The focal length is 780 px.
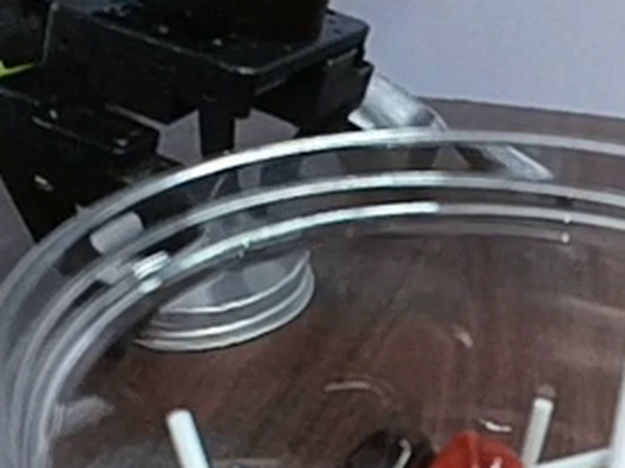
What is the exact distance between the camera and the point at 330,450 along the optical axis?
19.5cm

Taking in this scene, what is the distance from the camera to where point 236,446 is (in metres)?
0.197

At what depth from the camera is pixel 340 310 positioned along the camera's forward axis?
0.860 ft

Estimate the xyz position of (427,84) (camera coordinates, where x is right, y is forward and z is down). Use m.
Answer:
(0.094, 0.638, -0.126)

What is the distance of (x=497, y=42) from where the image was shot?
1.987ft

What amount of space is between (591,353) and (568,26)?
420 mm

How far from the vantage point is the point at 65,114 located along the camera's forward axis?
19.5 centimetres

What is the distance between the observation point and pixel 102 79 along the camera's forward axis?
0.200 meters

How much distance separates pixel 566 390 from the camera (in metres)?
0.214

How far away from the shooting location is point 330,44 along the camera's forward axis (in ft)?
0.767

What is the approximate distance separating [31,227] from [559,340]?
16.6cm

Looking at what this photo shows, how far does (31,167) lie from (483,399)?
0.139 metres

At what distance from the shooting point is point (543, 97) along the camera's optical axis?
0.607 m

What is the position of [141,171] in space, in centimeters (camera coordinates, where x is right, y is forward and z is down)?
(-4.2, 18.9, -1.5)

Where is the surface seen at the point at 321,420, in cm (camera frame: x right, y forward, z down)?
(0.2, 20.7, 5.0)

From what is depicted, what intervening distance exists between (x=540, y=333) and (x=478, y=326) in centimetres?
2.1
